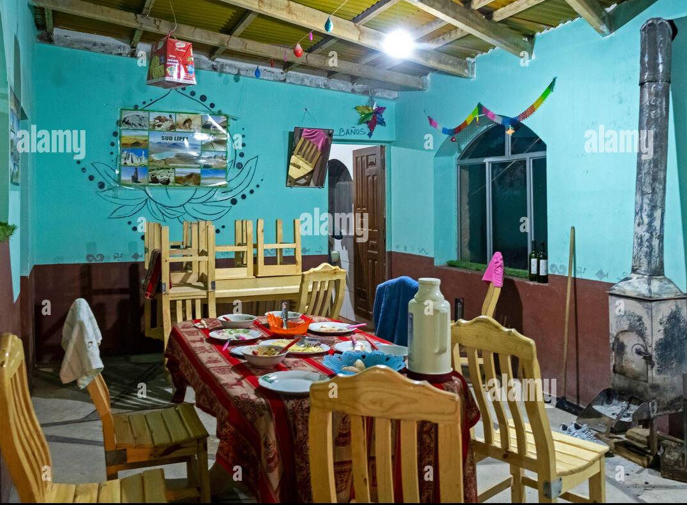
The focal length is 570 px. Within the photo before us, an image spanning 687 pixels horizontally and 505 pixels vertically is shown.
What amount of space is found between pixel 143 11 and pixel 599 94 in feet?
12.0

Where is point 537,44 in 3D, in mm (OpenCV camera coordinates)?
(1565, -1679, 4629)

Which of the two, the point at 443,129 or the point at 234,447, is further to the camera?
the point at 443,129

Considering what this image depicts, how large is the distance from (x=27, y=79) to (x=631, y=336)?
473 cm

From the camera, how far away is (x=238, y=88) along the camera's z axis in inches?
235

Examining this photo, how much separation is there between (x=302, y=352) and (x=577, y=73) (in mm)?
3143

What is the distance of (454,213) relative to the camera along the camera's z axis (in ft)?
18.9

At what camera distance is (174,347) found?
112 inches

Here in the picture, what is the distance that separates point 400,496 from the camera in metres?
2.03

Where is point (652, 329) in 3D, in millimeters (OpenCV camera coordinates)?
(1737, 436, 3231)

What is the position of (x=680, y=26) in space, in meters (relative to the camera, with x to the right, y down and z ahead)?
(2.05, -1.37, 3.50)

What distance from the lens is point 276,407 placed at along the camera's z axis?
1829 mm

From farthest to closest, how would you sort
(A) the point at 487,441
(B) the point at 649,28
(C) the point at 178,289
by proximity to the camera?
(C) the point at 178,289 > (B) the point at 649,28 > (A) the point at 487,441

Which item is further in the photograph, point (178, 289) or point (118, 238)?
point (118, 238)

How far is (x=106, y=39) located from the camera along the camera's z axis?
5386 millimetres

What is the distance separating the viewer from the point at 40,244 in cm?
520

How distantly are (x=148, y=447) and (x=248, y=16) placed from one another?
3672 millimetres

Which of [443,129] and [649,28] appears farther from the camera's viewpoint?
[443,129]

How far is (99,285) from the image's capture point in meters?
5.41

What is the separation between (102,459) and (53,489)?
4.47 feet

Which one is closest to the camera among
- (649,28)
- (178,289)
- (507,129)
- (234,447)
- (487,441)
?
(234,447)

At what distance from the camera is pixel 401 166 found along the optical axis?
21.6 feet

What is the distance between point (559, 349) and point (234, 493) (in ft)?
8.95
